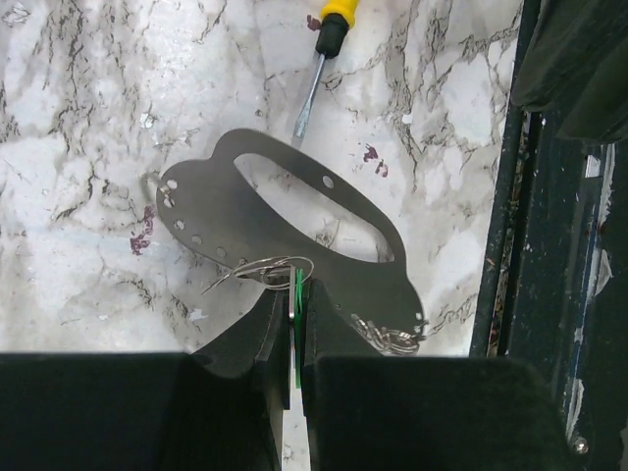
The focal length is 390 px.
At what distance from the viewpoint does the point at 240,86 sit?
203 millimetres

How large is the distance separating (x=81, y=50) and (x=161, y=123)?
0.155 feet

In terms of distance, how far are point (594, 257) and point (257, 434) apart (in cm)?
30.9

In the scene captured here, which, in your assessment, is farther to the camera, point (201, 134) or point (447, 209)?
point (447, 209)

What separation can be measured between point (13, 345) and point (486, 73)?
30.6 cm

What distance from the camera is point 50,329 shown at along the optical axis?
0.593 feet

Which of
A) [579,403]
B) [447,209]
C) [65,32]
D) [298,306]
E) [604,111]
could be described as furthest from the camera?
[579,403]

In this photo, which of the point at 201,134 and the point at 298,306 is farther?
the point at 201,134

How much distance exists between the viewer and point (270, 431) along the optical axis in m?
0.07

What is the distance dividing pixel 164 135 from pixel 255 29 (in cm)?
7.5

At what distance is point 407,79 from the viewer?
233 mm

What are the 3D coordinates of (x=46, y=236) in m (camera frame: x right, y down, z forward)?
(-0.127, -0.002, 0.179)

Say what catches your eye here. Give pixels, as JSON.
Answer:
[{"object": "keyring", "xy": [279, 272]}, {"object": "green-headed key", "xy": [297, 306]}]

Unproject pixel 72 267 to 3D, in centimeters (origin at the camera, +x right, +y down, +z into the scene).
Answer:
(-11.8, 1.3, 18.3)

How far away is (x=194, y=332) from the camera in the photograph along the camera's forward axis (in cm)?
20.1

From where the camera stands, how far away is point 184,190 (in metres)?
0.19

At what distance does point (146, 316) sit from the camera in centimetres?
19.3

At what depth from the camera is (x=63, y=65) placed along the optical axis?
179 millimetres
